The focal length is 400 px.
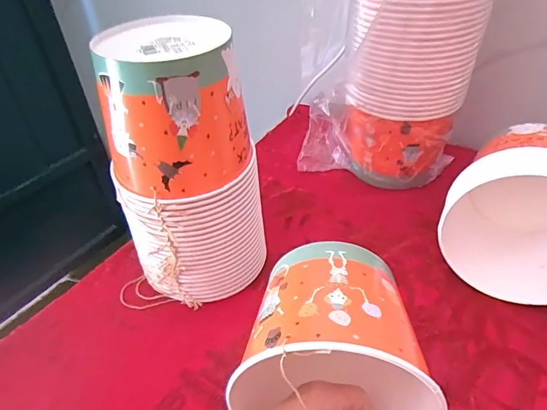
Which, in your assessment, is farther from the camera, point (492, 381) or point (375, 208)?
point (375, 208)

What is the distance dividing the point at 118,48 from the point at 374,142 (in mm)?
391

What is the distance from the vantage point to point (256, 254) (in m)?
0.534

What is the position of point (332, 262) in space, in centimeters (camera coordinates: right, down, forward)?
(5.2, 5.1, 35.8)

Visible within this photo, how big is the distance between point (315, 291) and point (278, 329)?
4.6 centimetres

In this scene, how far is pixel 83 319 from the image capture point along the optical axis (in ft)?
1.585

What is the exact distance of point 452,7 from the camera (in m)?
0.476

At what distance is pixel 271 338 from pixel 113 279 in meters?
0.317

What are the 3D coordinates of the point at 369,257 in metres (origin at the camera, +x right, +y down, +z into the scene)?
(0.092, 0.050, 0.387)

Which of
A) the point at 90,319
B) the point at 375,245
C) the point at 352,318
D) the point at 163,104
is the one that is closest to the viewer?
the point at 352,318

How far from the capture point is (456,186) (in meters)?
0.492

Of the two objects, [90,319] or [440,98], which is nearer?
[90,319]

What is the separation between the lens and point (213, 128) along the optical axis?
0.377m

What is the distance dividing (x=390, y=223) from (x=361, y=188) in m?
0.097

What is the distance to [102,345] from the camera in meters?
0.455

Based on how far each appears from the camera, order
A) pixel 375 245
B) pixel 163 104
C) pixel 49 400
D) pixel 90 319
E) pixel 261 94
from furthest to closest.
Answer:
1. pixel 261 94
2. pixel 375 245
3. pixel 90 319
4. pixel 49 400
5. pixel 163 104

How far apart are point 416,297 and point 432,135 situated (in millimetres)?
244

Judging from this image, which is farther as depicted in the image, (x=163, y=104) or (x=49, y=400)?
(x=49, y=400)

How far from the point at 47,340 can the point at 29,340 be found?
0.074 ft

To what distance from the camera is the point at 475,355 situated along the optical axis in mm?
428

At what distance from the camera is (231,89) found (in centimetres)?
38.4

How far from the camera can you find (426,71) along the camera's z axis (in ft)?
1.716

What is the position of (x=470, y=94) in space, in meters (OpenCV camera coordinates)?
(0.337, -0.189, 0.707)
